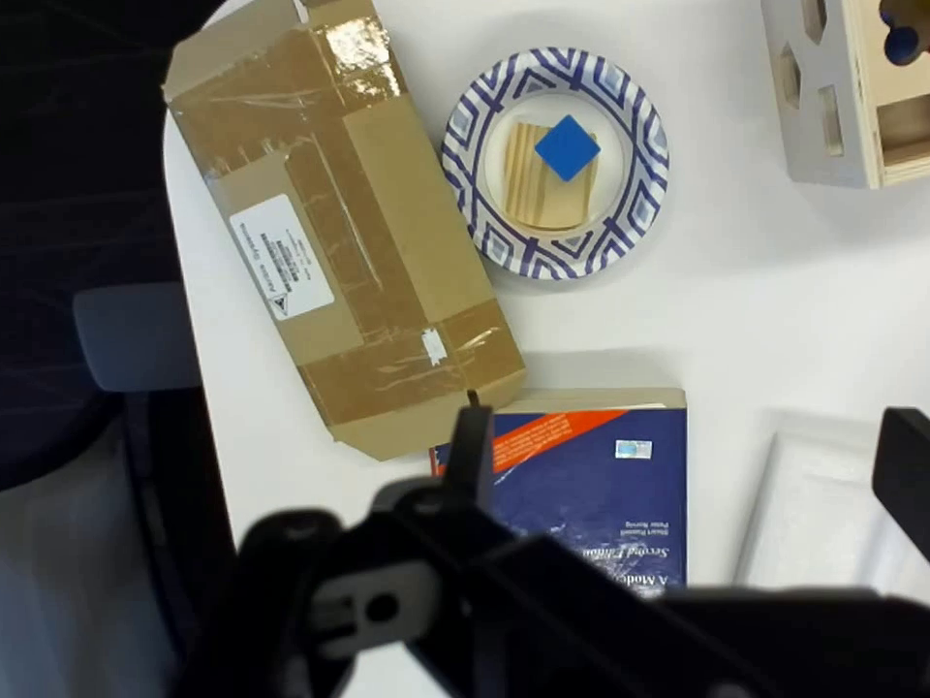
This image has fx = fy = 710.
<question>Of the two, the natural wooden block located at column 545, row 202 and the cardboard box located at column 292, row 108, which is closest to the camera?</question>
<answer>The cardboard box.</answer>
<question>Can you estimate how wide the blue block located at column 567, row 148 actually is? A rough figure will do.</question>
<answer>3 centimeters.</answer>
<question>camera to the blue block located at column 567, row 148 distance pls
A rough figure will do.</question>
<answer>49 centimeters.</answer>
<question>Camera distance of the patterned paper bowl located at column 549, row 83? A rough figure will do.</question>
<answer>48 centimeters.</answer>
